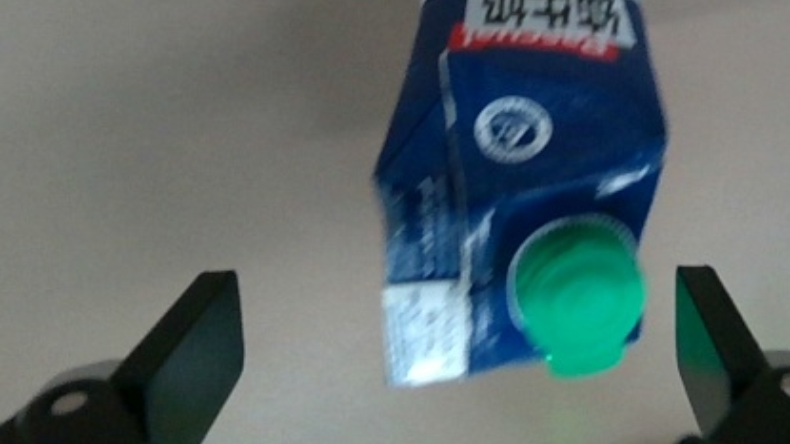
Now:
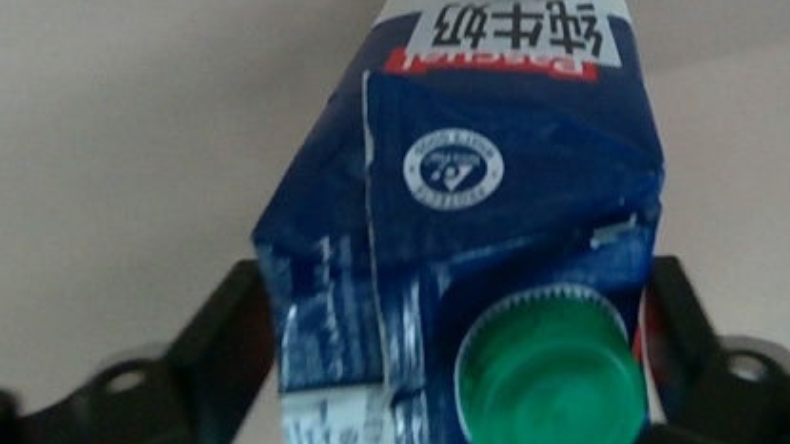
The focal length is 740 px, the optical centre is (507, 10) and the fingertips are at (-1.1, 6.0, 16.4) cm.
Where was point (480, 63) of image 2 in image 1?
[524, 43]
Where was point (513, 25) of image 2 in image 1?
[547, 5]
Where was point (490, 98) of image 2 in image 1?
[535, 73]
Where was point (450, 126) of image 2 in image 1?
[509, 95]
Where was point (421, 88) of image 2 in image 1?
[483, 64]
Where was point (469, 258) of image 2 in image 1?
[525, 197]
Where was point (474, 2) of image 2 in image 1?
out of view
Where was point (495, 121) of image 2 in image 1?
[542, 92]
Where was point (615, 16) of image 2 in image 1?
out of view
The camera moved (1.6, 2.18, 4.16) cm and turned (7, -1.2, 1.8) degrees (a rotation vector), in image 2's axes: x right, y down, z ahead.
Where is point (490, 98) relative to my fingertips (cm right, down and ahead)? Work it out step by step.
Match in image 1: (535, 73)
Lens distortion: small
Without the rotation = (535, 73) rotated by (-7, 1.2, -1.8) degrees = (555, 164)
Disparity in y = 164 − 98 = 66 px
Pixels from centre = 164 − 10 = 154 px
Depth = (focal length × move down − pixels from centre × move ahead) ÷ disparity = (740 × 2.18 − 154 × 4.16) ÷ 66 = (1613.2 − 640.64) ÷ 66 = 972.56 ÷ 66 = 14.7 cm
Right of the camera = (x − centre x) × depth ÷ focal length = (490 − 507) × 14.7 ÷ 740 = -0.3 cm
Down from the camera = (y − centre y) × depth ÷ focal length = (98 − 10) × 14.7 ÷ 740 = 1.7 cm
Offset = (right, down, depth) − fingertips = (-0.3, 1.7, 14.7) − (-1.1, 6.0, 16.4) = (0.8, -4.3, -1.7) cm
Between the fingers? no
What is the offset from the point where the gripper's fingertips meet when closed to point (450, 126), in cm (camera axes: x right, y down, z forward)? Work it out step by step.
Match in image 1: (509, 95)
Lens distortion: small
Without the rotation = (509, 95) rotated by (-7, 1.2, -1.8) degrees = (529, 188)
Disparity in x = 529 − 450 = 79 px
Pixels from centre = 529 − 507 = 22 px
Depth = (focal length × move right − pixels from centre × move ahead) ÷ disparity = (740 × 1.6 − 22 × 4.16) ÷ 79 = (1184 − 91.52) ÷ 79 = 1092.48 ÷ 79 = 13.8 cm
Right of the camera = (x − centre x) × depth ÷ focal length = (450 − 507) × 13.8 ÷ 740 = -1.1 cm
Down from the camera = (y − centre y) × depth ÷ focal length = (126 − 10) × 13.8 ÷ 740 = 2.2 cm
Offset = (right, down, depth) − fingertips = (-1.1, 2.2, 13.8) − (-1.1, 6.0, 16.4) = (0.0, -3.8, -2.6) cm
Between the fingers? no
